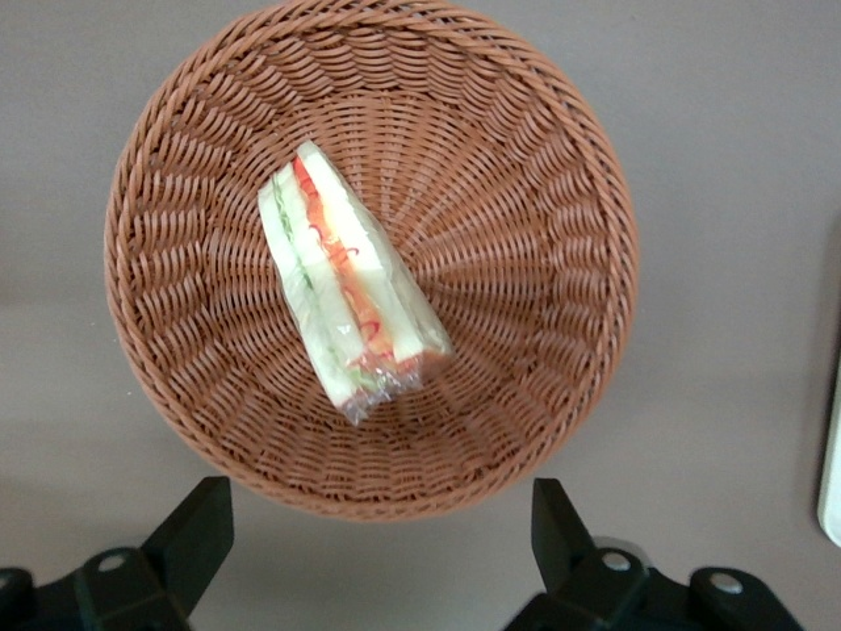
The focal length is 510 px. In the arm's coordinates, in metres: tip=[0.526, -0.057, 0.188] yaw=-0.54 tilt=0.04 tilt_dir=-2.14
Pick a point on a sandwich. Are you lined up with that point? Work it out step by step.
Sandwich: pixel (348, 295)
Where the gripper would land: (404, 343)
Error right in the image ~ -0.020 m
Error up in the image ~ 0.051 m
Image right, in the arm's axes = (cos(yaw), sin(yaw)) = (cos(-0.54), sin(-0.54)) = (0.858, -0.514)
Image up, in the arm's axes = (-sin(yaw), cos(yaw)) = (0.514, 0.858)
Move = error right * image right + error up * image up = -0.020 * (0.858, -0.514) + 0.051 * (0.514, 0.858) = (0.009, 0.054) m
Goal = tip + move = (0.526, -0.057) + (0.009, 0.054) = (0.535, -0.003) m
Length of the move = sqrt(0.009**2 + 0.054**2) = 0.055 m
Lined up (within 0.02 m)? 0.055 >= 0.02, so no
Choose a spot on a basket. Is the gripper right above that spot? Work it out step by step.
Basket: pixel (527, 262)
Where the gripper would land: (404, 343)
Error right in the image ~ 0.077 m
Error up in the image ~ 0.056 m
Image right, in the arm's axes = (cos(yaw), sin(yaw)) = (cos(-0.54), sin(-0.54)) = (0.858, -0.514)
Image up, in the arm's axes = (-sin(yaw), cos(yaw)) = (0.514, 0.858)
Move = error right * image right + error up * image up = 0.077 * (0.858, -0.514) + 0.056 * (0.514, 0.858) = (0.095, 0.008) m
Goal = tip + move = (0.526, -0.057) + (0.095, 0.008) = (0.621, -0.049) m
Length of the move = sqrt(0.095**2 + 0.008**2) = 0.095 m
Lined up (within 0.02 m)? 0.095 >= 0.02, so no
